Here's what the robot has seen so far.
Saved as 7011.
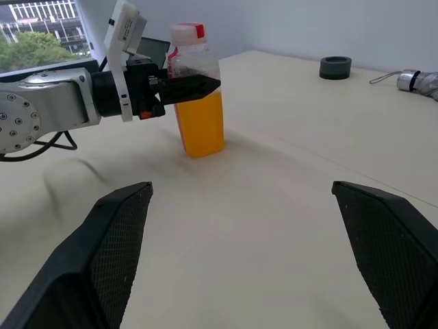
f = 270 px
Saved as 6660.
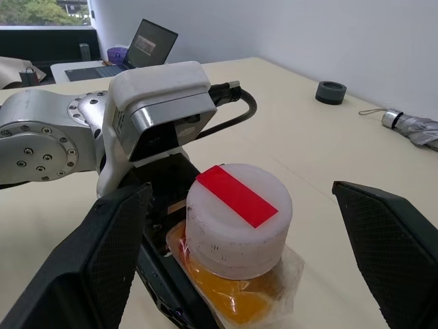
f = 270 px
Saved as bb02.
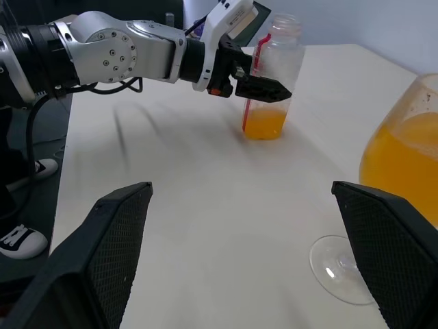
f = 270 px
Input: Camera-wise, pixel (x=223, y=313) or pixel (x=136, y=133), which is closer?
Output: Pixel (x=223, y=313).
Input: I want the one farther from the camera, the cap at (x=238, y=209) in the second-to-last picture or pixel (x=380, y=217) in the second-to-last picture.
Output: The cap at (x=238, y=209) in the second-to-last picture.
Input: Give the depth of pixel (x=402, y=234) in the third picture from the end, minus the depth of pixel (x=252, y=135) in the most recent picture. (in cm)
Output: -32.9cm.
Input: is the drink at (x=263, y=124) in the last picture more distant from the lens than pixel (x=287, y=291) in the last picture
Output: Yep.
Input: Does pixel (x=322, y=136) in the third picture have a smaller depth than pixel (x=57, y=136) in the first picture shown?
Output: Nope.
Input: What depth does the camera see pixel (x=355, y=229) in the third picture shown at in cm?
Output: About 8.9cm.
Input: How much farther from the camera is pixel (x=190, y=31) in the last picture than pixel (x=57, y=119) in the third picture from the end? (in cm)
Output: 5.2cm.
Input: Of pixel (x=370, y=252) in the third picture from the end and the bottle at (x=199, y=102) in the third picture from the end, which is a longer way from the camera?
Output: The bottle at (x=199, y=102) in the third picture from the end.
